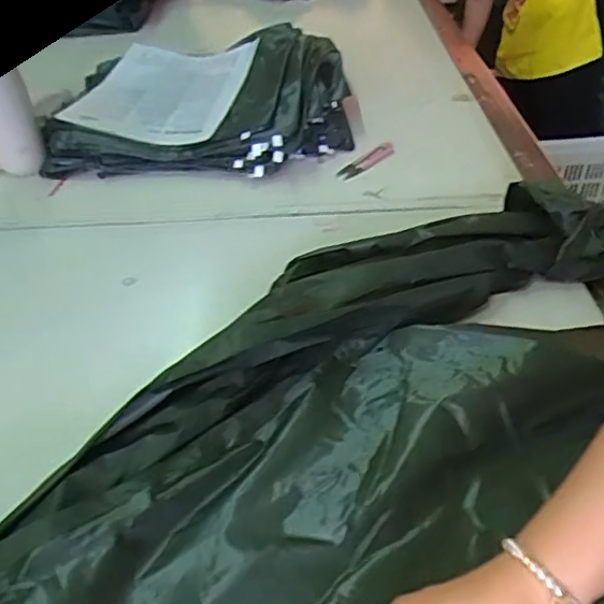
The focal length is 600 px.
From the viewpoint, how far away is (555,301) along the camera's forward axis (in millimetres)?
588

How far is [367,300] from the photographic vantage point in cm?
50.3

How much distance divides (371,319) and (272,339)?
9.3 cm

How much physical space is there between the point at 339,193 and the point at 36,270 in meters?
0.366

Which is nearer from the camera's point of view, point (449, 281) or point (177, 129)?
point (449, 281)

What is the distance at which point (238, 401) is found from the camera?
0.471 metres

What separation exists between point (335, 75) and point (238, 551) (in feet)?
2.251

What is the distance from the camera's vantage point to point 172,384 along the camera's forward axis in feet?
1.459

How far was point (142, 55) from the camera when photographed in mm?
981

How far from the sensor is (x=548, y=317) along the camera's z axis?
58.3 centimetres

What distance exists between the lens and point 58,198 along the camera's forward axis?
0.793 m

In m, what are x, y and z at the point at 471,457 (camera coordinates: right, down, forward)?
(0.121, 0.111, 0.429)

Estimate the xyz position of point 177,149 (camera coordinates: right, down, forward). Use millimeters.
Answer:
(-164, -201, 793)

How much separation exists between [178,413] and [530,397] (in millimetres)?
261

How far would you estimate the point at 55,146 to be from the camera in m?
0.783

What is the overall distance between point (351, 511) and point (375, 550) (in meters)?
0.029

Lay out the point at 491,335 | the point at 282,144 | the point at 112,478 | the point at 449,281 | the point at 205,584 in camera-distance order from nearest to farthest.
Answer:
1. the point at 205,584
2. the point at 112,478
3. the point at 491,335
4. the point at 449,281
5. the point at 282,144

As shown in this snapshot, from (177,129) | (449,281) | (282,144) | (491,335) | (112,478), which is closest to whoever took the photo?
(112,478)

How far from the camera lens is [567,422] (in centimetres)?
44.3

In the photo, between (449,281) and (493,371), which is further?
(449,281)

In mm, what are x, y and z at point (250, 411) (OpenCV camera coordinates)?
(-40, 86, 474)

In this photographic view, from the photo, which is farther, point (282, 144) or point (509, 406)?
point (282, 144)

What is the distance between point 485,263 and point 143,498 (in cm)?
35.6
